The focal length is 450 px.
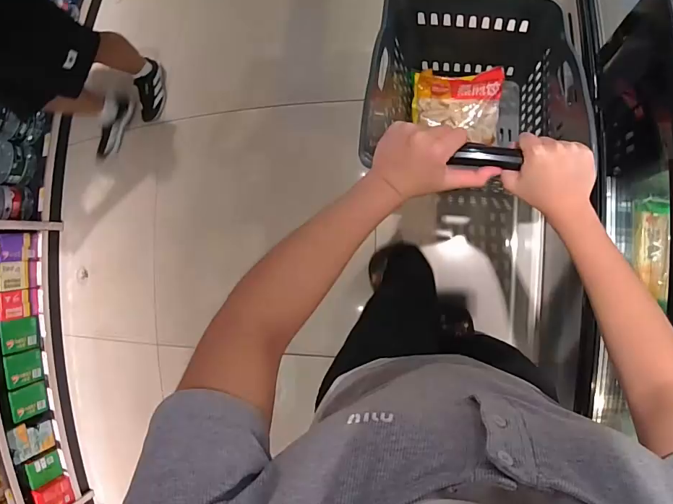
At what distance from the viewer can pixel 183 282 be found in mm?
1383

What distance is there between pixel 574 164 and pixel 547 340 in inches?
34.91

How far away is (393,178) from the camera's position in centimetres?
44.8

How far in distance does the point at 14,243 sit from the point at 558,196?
1.71 metres

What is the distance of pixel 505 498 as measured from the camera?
183mm

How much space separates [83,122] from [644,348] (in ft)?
5.70

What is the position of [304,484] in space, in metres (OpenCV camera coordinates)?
(-0.020, 0.112, 0.195)

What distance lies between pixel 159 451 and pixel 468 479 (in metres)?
0.17

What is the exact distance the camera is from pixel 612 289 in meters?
0.35

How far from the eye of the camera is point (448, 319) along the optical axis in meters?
1.18

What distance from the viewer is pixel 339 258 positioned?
414mm

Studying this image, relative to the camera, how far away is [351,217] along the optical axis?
1.401 ft

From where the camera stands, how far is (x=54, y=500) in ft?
4.12

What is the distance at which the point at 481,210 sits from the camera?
1212 millimetres

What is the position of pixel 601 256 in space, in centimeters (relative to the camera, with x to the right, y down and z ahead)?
(25.0, -0.1, 36.9)

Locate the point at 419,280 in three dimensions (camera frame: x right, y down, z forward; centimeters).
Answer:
(18.3, 6.2, 96.8)

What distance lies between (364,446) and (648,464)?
0.553 ft
